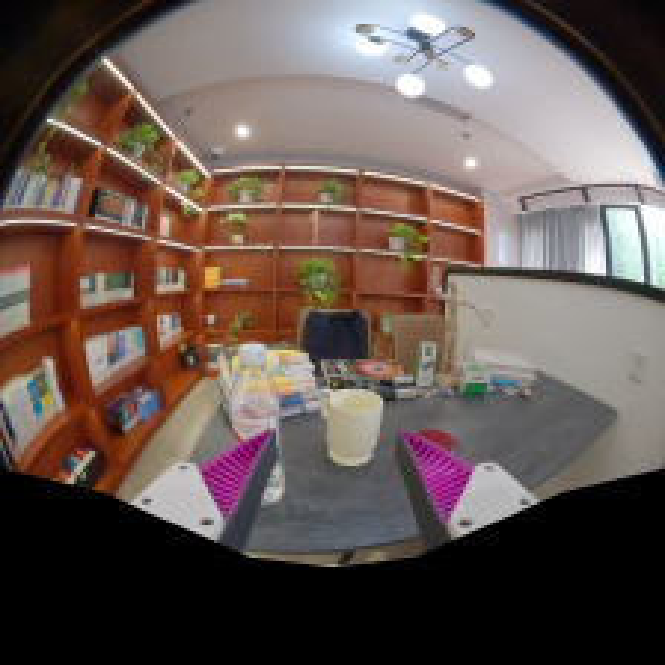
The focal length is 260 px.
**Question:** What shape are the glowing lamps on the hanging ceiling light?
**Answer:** The lamps are rounded, like globes or ovals.

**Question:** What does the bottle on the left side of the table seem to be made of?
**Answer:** The bottle seems to be made of clear plastic.

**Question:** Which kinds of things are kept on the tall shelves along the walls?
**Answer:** Books and green plants

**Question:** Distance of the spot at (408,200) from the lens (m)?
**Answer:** The spot at (408,200) appears at a camera distance of 2.59 metres.

